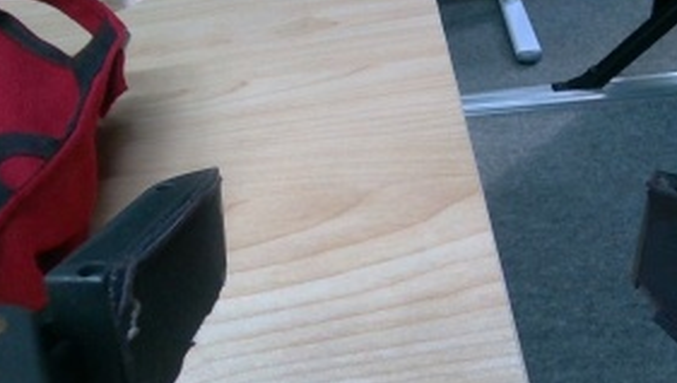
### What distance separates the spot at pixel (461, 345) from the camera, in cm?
14.3 cm

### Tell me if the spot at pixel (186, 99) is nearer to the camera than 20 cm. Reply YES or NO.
NO

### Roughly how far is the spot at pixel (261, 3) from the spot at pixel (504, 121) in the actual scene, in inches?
39.0 in

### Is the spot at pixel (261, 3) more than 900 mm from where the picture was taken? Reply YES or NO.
NO

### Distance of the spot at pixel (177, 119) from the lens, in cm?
26.4 cm

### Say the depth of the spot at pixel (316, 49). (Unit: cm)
29.7 cm

